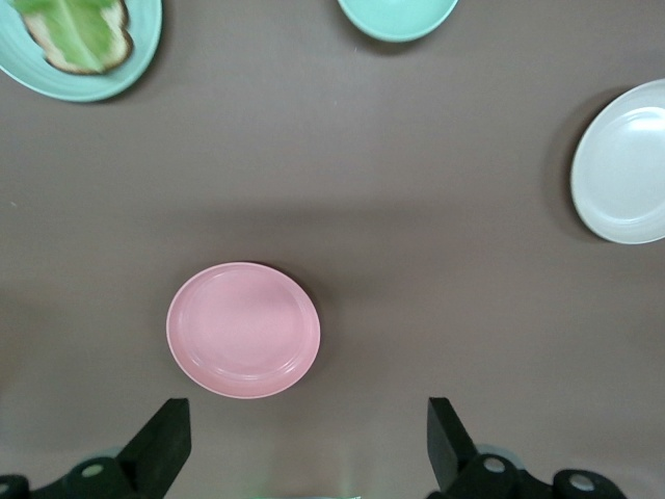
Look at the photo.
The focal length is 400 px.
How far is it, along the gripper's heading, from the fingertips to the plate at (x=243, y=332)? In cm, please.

About 37.7 cm.

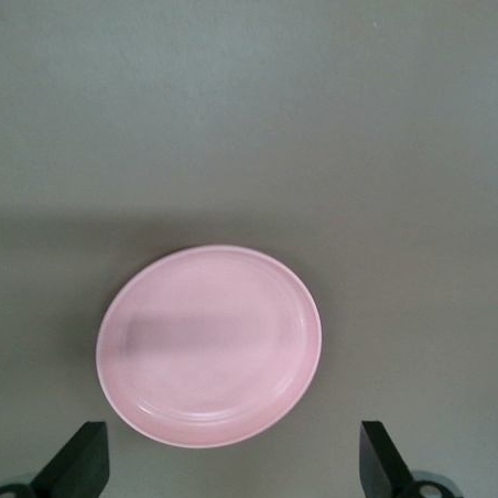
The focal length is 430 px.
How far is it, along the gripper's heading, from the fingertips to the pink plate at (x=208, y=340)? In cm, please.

About 22.9 cm.

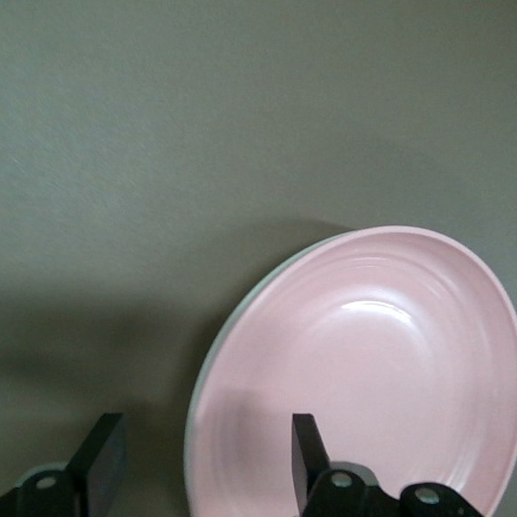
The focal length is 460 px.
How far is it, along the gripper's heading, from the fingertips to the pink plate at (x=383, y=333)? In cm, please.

About 8.1 cm.

